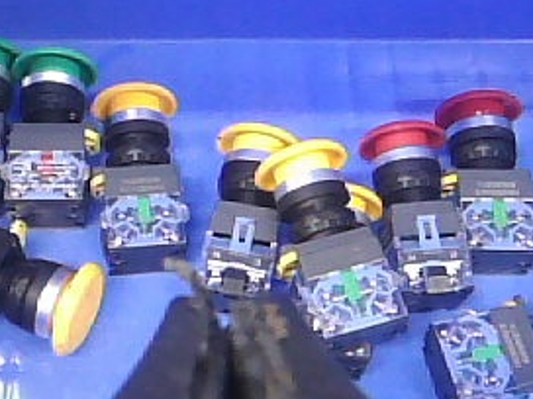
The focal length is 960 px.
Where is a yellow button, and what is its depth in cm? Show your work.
Position in the image: (81, 296)
Endpoints: (57, 354), (96, 265)
Size in pixels = sqrt((96 - 57)**2 + (354 - 265)**2) = 97 px
True size ~ 3.7 cm
Depth = focal length * true size / size in pixels = 960 * 3.7 / 97 = 36.6 cm
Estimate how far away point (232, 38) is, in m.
0.477
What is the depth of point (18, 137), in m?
0.412
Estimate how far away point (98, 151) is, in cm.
42.5
